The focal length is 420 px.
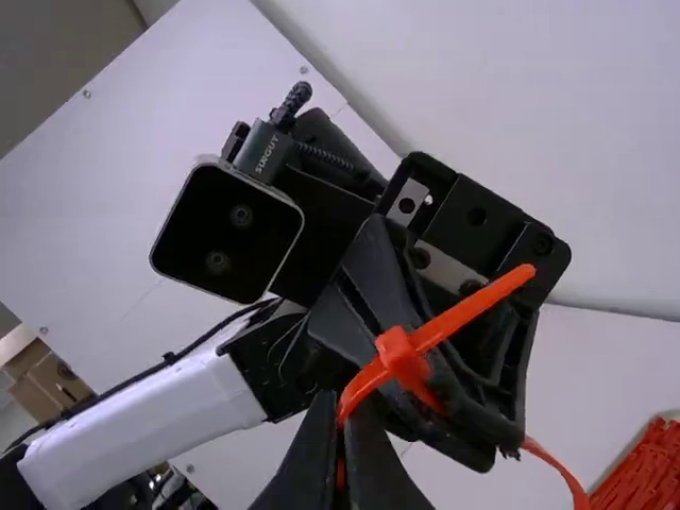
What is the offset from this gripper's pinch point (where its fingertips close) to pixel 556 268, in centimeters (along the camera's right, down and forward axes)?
(8.0, -3.2, 6.1)

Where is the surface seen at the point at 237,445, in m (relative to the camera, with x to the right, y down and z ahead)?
(-0.209, 0.374, 0.835)

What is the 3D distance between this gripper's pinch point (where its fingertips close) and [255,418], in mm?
177

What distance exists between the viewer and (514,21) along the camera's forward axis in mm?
456

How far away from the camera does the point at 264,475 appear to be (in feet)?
2.754

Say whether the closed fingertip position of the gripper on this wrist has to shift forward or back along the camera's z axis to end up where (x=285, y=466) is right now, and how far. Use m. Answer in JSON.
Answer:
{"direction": "back", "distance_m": 0.033}

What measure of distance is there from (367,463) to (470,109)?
656 millimetres

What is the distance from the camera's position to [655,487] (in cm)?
42.4

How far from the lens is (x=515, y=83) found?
523mm

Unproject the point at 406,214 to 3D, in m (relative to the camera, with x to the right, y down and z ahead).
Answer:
(0.026, -0.018, 0.166)

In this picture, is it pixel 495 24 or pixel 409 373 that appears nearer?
pixel 409 373

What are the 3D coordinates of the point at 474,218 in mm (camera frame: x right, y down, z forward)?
(53, -16, 165)

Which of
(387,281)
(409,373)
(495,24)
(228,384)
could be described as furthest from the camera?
(495,24)

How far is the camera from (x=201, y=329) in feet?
2.724

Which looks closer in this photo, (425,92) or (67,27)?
(425,92)

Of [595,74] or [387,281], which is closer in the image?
[387,281]

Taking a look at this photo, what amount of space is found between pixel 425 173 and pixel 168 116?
816 mm

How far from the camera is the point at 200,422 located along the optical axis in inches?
10.29

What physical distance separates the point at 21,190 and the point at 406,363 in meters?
0.969

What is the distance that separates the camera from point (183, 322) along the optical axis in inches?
32.55

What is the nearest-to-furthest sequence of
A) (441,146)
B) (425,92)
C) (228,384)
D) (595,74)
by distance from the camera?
(228,384)
(595,74)
(425,92)
(441,146)

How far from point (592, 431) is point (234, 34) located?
0.943 metres

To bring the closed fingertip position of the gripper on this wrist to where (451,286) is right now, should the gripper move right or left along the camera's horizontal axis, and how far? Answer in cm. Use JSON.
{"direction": "right", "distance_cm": 4.1}

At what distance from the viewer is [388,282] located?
121 millimetres

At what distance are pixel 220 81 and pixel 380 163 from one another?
1.218ft

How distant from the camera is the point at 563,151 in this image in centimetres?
54.5

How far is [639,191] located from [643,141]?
0.079 metres
